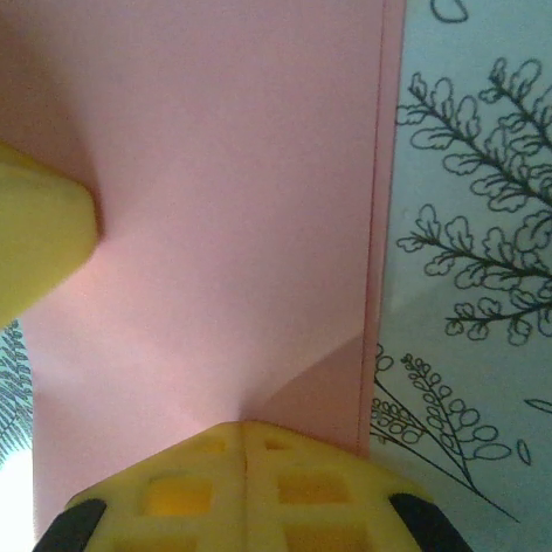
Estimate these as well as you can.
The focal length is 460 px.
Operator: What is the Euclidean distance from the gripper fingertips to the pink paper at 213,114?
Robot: approximately 6.4 centimeters
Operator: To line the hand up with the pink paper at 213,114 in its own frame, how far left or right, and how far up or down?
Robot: 0.6 centimeters to the left, 6.4 centimeters up
